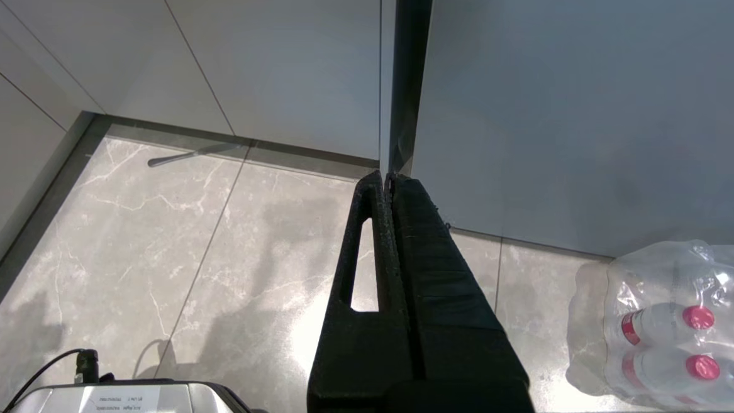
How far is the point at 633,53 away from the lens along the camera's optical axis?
380 millimetres

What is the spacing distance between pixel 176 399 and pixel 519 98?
549 mm

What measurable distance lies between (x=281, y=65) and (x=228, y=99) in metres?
0.16

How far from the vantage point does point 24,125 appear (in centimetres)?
75.7

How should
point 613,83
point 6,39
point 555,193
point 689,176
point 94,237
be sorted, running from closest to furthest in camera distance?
point 613,83, point 689,176, point 555,193, point 6,39, point 94,237

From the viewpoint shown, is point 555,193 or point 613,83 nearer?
point 613,83

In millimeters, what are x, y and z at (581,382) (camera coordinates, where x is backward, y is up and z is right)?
(-704, -301, 368)

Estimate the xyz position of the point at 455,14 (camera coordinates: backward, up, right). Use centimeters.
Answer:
(-38.5, 18.5, 8.5)

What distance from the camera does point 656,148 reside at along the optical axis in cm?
48.2

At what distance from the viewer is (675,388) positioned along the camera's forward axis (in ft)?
1.77

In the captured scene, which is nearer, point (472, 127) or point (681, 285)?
point (472, 127)

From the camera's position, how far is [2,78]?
70.2 cm

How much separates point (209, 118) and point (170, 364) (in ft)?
1.55

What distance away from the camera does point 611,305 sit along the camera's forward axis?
29.30 inches

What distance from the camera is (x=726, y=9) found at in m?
0.33

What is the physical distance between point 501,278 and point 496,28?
51.5 cm

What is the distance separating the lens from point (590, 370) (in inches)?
28.07

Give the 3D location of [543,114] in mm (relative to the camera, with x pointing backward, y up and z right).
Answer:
(-476, 109, 206)

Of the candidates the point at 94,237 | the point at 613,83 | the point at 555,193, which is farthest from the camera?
the point at 94,237

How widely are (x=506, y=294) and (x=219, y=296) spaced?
54.9cm

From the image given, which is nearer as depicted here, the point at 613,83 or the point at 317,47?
the point at 613,83

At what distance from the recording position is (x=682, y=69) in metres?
0.38

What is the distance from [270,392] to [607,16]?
0.72 metres
